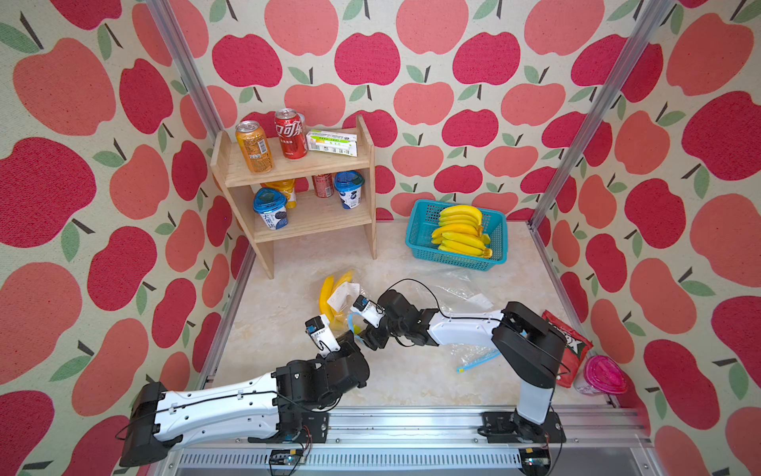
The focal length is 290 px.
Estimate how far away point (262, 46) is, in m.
0.784
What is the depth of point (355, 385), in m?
0.551
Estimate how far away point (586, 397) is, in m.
0.801
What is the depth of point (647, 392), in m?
0.741
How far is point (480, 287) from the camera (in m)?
1.021
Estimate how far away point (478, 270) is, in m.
1.063
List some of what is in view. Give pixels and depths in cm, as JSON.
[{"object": "teal plastic basket", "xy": [423, 218], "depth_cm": 120.2}, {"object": "banana bunch from left bag", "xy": [460, 217], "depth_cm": 111.3}, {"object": "banana bunch in basket", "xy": [461, 231], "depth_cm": 110.8}, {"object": "orange soda can", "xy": [252, 137], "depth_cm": 66.8}, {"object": "yellow yogurt cup", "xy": [286, 187], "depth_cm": 90.6}, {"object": "wooden shelf", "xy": [312, 216], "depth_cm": 97.4}]
